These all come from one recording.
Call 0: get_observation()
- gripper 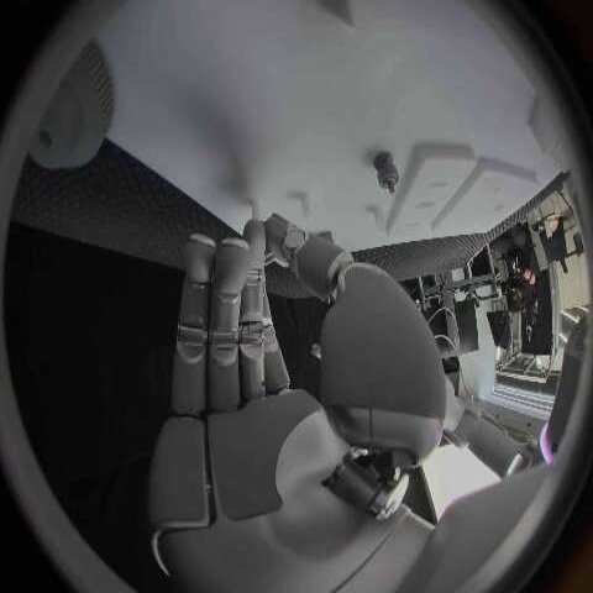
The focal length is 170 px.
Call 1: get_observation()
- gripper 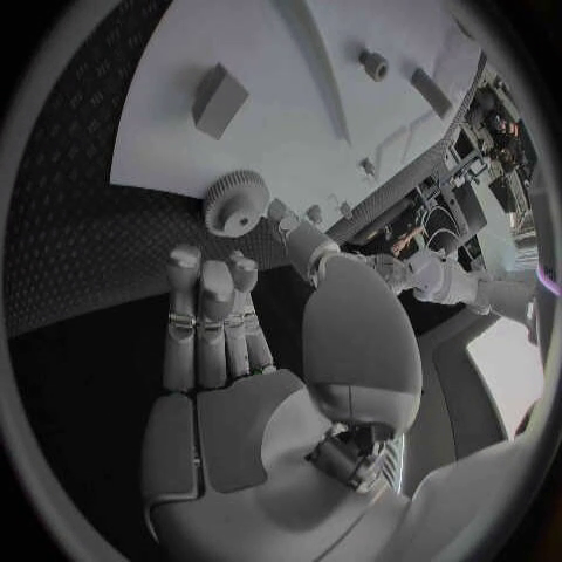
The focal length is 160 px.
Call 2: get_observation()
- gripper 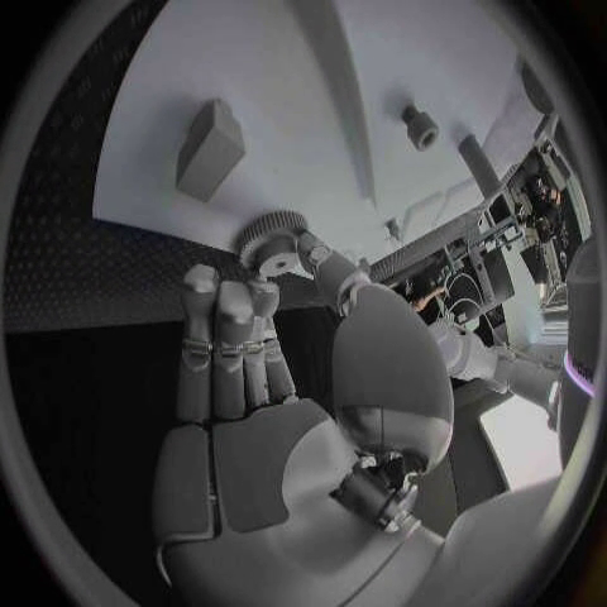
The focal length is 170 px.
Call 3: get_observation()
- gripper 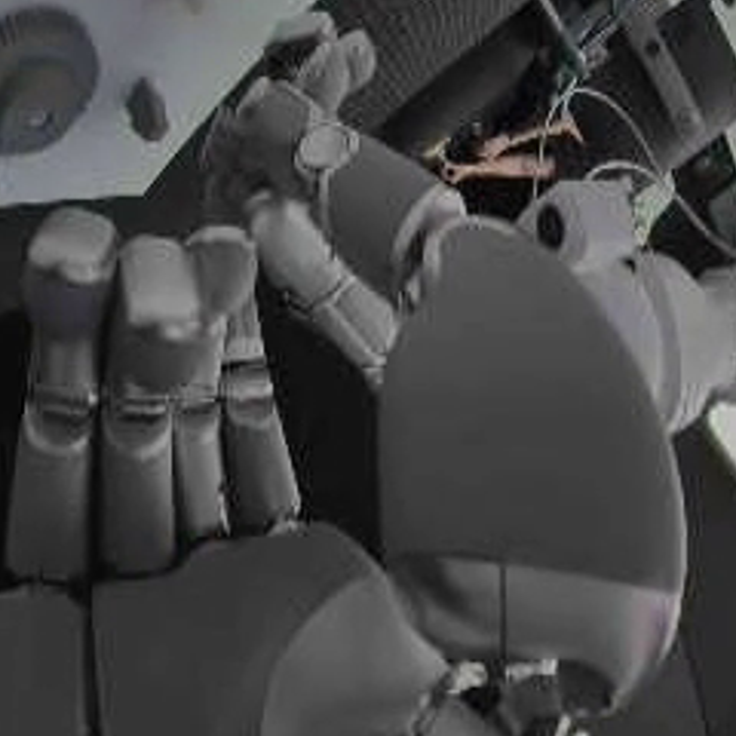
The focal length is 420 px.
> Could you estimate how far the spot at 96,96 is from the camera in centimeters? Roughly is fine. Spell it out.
Fifteen centimetres.
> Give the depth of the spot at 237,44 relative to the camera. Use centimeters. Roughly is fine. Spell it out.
Twenty centimetres.
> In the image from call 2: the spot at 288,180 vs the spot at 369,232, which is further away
The spot at 369,232.
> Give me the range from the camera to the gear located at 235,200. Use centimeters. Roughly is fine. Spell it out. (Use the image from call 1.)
Twelve centimetres.
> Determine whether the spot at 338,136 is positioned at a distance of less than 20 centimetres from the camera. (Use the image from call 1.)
Yes.
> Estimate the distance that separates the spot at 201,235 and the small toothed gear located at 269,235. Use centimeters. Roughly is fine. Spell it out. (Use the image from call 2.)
Five centimetres.
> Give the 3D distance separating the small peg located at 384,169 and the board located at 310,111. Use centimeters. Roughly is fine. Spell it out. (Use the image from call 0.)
Five centimetres.
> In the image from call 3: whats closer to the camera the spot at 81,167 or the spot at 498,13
The spot at 81,167.
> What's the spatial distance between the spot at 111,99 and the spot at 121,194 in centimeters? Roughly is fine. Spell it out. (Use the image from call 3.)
Ten centimetres.
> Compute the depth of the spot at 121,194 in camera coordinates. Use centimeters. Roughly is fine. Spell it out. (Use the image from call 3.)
Twenty-five centimetres.
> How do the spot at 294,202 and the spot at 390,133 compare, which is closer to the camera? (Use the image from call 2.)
The spot at 390,133.
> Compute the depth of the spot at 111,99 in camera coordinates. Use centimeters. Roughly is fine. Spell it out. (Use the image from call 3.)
Sixteen centimetres.
